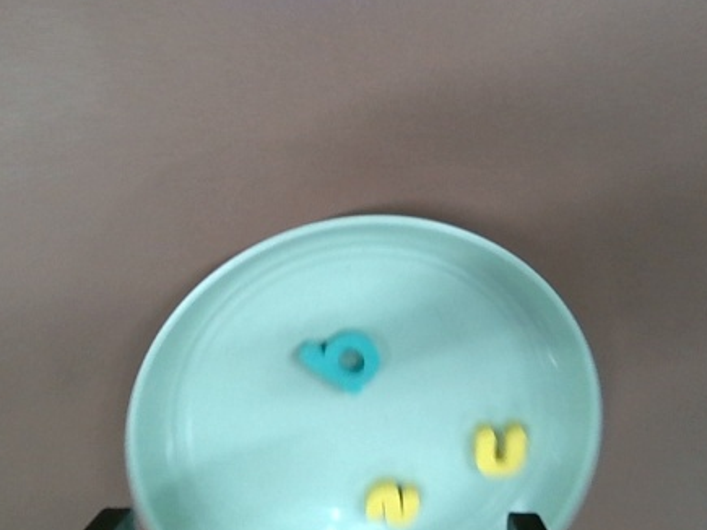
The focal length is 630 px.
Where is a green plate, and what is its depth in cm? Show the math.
Pixel: (210, 392)
Endpoints: (125, 429), (600, 429)
Size in the image = 600 - 125 = 475 px
True size ≈ 19.7 cm
Depth = focal length · true size / size in the image = 630 · 19.7 / 475 = 26.1 cm
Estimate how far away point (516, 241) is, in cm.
26.9
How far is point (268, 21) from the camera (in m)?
0.23
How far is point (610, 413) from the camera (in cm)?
30.1
